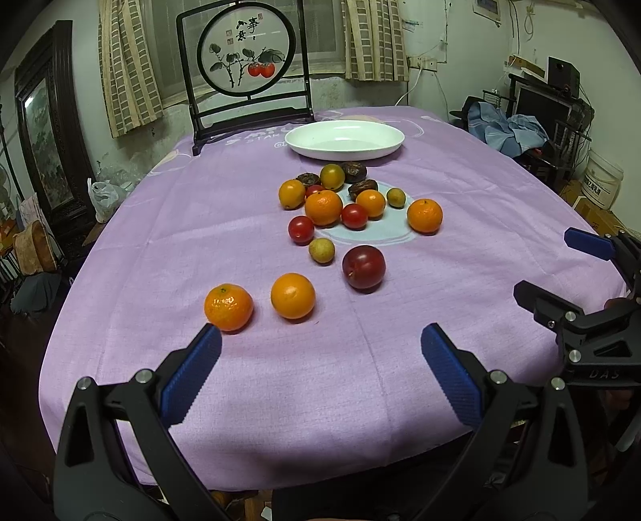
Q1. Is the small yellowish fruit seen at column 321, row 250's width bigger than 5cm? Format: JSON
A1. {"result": false}

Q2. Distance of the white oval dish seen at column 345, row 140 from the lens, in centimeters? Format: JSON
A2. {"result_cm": 50.9}

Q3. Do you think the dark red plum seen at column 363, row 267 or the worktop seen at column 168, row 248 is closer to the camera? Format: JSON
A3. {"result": "dark red plum"}

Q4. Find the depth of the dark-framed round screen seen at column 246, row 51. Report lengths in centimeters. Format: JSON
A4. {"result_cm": 46.5}

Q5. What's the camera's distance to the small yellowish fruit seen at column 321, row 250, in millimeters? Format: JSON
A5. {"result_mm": 234}

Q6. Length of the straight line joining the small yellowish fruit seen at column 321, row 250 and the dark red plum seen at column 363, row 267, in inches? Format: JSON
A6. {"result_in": 2.0}

